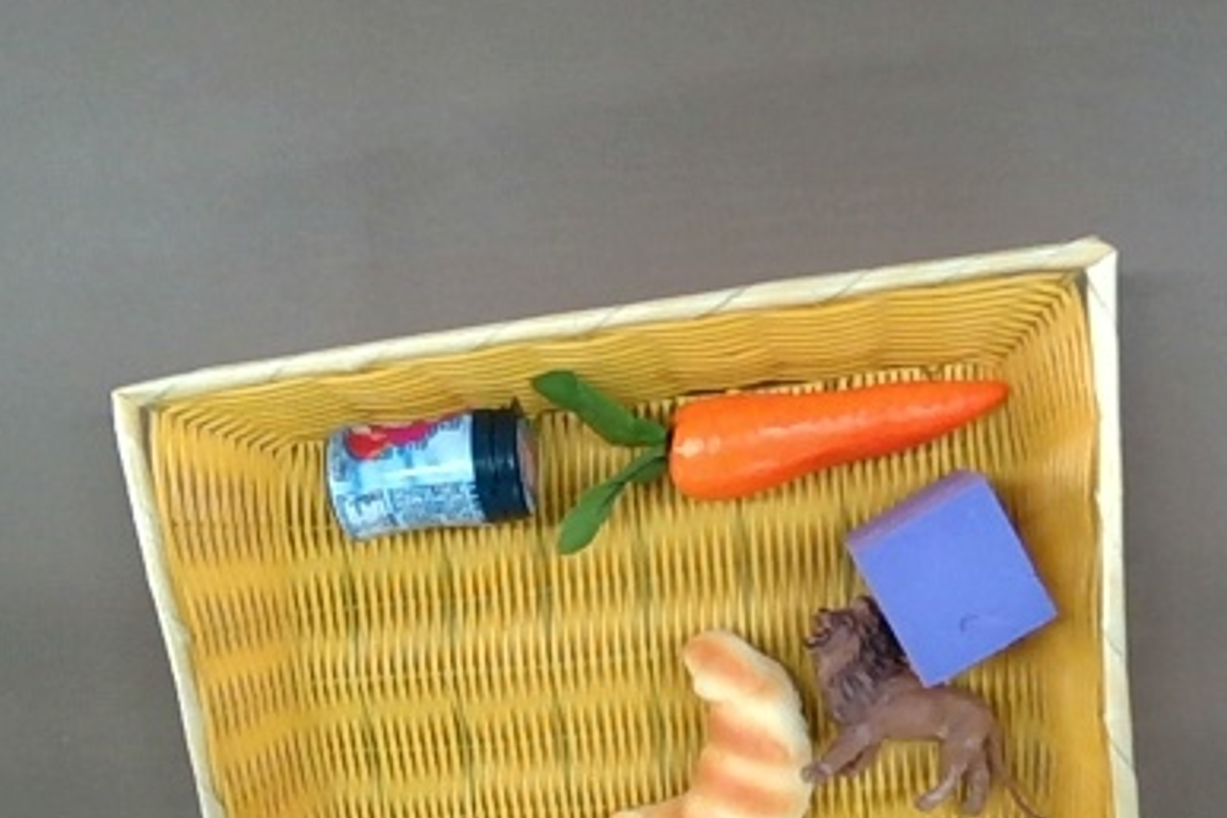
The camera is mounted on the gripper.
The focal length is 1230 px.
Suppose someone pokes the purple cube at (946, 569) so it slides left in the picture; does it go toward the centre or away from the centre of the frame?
toward the centre
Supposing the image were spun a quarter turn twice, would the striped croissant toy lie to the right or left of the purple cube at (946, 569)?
right
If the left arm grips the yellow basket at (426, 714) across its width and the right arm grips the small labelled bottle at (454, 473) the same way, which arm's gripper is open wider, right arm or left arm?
left arm
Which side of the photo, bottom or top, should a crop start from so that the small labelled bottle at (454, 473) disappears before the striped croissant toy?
top
